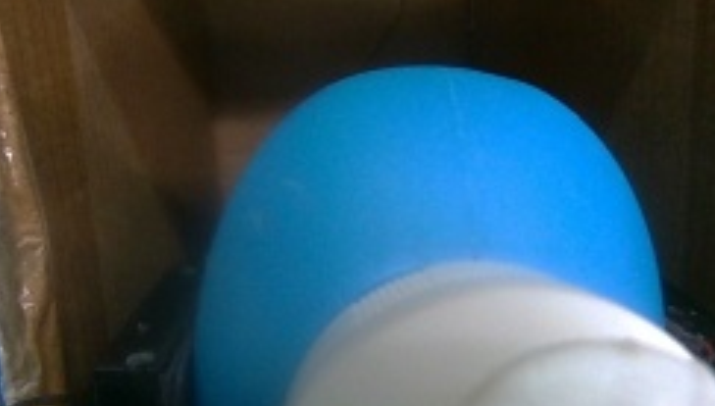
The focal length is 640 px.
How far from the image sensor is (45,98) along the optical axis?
77 millimetres

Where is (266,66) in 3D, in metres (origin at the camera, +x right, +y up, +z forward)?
(-0.032, 0.047, 0.224)

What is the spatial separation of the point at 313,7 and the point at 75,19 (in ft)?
0.461

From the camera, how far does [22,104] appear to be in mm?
70

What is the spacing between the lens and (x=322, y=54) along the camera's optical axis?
0.739 feet

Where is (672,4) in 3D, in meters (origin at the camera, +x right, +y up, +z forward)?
(0.050, 0.032, 0.106)

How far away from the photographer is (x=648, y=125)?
0.098 m

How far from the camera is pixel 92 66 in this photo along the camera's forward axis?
0.097 meters

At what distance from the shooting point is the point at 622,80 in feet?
0.342

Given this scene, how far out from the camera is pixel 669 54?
10.7 centimetres

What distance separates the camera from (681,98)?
104 millimetres

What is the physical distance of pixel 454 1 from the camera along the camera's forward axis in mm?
223

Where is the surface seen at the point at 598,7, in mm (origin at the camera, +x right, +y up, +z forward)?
(42, 34, 114)

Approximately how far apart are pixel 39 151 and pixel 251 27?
15.9 centimetres
